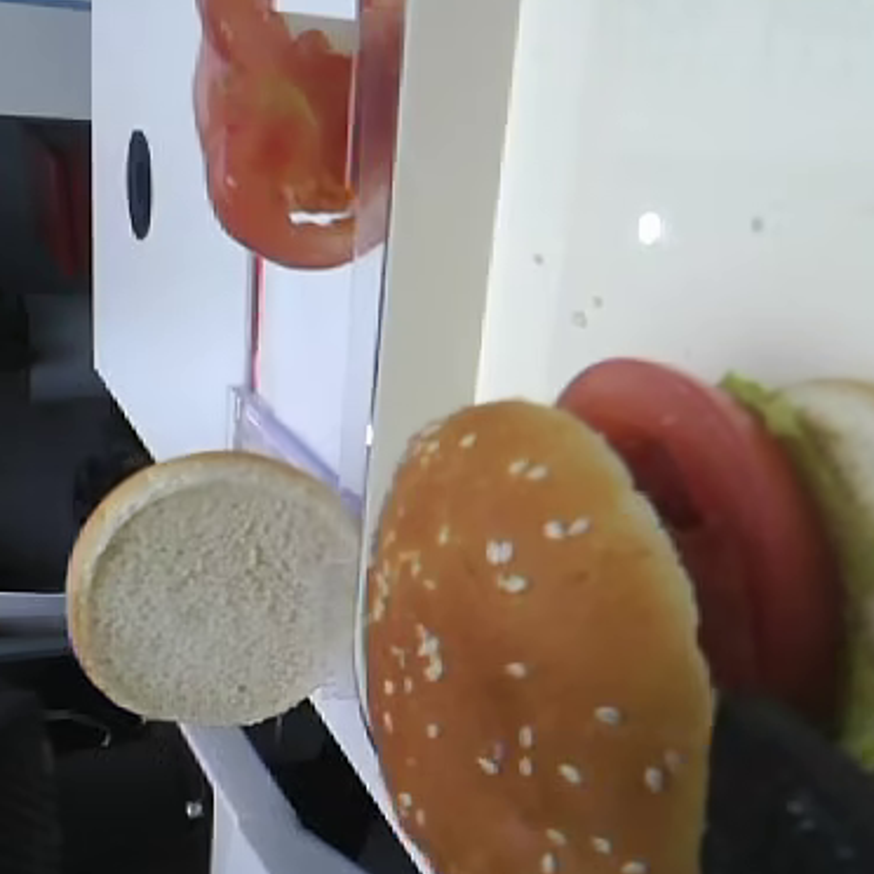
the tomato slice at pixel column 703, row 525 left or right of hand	right
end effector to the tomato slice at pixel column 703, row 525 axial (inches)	1.7
